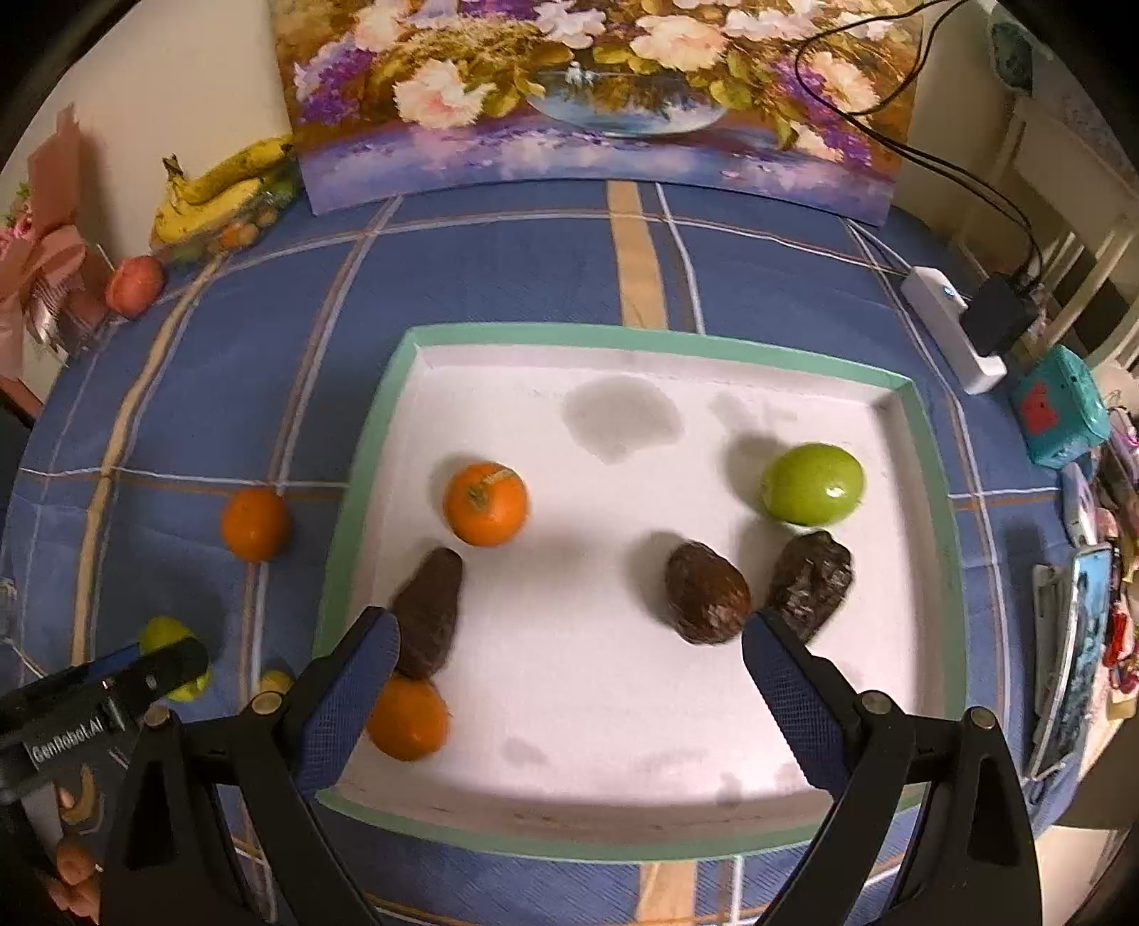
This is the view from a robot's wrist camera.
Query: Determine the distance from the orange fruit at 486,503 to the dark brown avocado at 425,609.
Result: 0.047 meters
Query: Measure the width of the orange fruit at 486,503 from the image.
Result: 0.033 meters
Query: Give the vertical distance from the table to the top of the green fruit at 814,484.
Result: 0.035 meters
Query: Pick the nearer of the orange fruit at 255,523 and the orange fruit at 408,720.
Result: the orange fruit at 408,720
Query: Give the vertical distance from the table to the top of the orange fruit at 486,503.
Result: 0.031 meters
